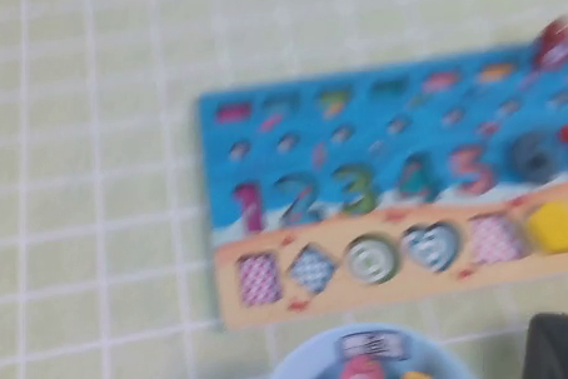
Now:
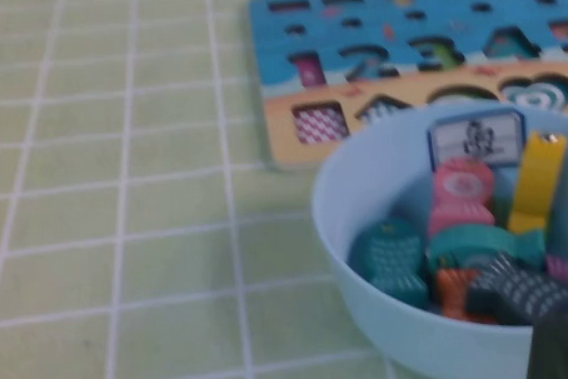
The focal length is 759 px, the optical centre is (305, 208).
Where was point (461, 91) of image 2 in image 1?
[373, 238]
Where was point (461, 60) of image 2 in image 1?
[376, 199]
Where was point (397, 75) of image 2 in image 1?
[323, 219]
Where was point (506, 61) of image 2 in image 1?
[412, 203]
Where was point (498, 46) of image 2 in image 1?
[409, 177]
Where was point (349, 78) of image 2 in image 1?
[284, 217]
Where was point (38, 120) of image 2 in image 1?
[27, 264]
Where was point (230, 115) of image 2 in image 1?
[186, 260]
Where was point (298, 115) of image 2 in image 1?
[240, 267]
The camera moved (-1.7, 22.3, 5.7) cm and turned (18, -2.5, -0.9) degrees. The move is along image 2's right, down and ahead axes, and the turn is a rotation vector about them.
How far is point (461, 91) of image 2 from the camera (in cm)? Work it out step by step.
In image 1: (373, 238)
Lens distortion: small
With the camera's turn undone = (373, 238) rotated by (-18, 2.5, 0.9) degrees = (410, 491)
Disparity in y = 491 - 91 = 400 px
Pixels from centre = 491 - 208 = 283 px
Depth = (focal length * move down - pixels from centre * move ahead) / disparity = (759 * 22.3 - 283 * 5.7) / 400 = (16925.7 - 1613.1) / 400 = 15312.6 / 400 = 38.3 cm
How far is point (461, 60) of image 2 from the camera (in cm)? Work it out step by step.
In image 1: (376, 199)
Lens distortion: small
With the camera's turn undone = (376, 199) rotated by (-18, 2.5, 0.9) degrees = (412, 447)
Disparity in y = 447 - 60 = 387 px
Pixels from centre = 447 - 208 = 239 px
Depth = (focal length * move down - pixels from centre * move ahead) / disparity = (759 * 22.3 - 239 * 5.7) / 387 = (16925.7 - 1362.3) / 387 = 15563.4 / 387 = 40.2 cm
